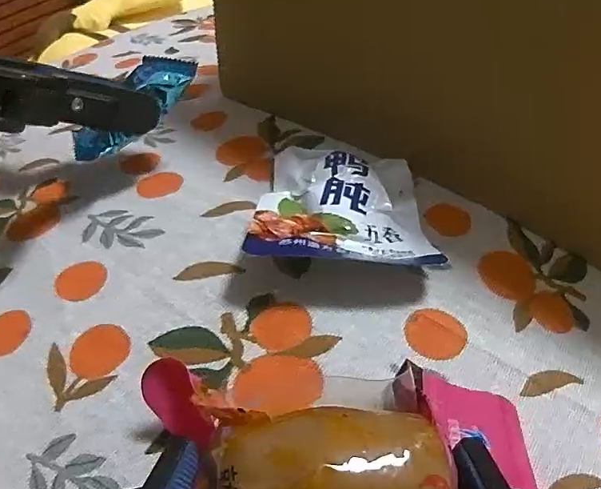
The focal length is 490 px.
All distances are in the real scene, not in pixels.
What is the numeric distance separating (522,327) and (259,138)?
155 millimetres

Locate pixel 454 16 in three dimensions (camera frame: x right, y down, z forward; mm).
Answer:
(55, -86, 163)

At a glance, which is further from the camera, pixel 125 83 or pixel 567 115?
pixel 125 83

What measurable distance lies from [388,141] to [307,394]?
5.14 inches

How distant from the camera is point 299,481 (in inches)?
3.32

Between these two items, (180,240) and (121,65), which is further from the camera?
(121,65)

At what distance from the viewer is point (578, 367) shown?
14.2cm

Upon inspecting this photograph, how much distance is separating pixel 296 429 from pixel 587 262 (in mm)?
151

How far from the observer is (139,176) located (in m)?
0.22

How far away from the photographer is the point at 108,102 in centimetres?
17.4

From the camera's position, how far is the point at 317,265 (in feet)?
0.58

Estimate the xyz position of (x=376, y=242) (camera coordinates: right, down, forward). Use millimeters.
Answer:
(26, -1, 169)

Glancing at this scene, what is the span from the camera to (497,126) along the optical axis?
0.586ft

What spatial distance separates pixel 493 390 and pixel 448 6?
5.34 inches

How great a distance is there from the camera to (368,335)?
15.2 cm

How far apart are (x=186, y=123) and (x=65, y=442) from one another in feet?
0.60

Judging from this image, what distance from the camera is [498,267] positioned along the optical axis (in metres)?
0.18

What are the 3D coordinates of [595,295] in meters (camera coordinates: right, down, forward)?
(0.115, 0.017, 0.167)

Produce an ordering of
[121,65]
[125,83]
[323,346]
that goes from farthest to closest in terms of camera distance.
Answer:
[121,65] > [125,83] > [323,346]

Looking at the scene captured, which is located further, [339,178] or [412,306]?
[339,178]

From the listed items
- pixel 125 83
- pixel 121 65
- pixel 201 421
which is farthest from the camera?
pixel 121 65

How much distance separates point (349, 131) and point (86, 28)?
0.52 meters

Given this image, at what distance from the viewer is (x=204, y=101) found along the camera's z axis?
11.07 inches
